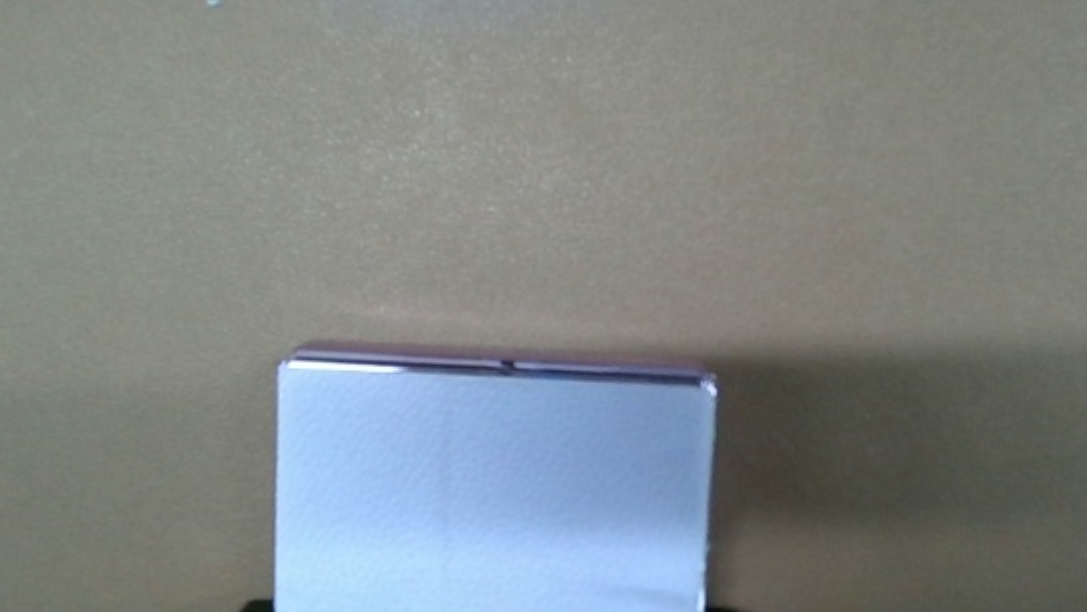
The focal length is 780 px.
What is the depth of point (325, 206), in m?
0.147
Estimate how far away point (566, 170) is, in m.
0.143
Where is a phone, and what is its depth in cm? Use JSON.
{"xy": [490, 586], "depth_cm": 13.1}
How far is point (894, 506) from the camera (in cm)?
14.2
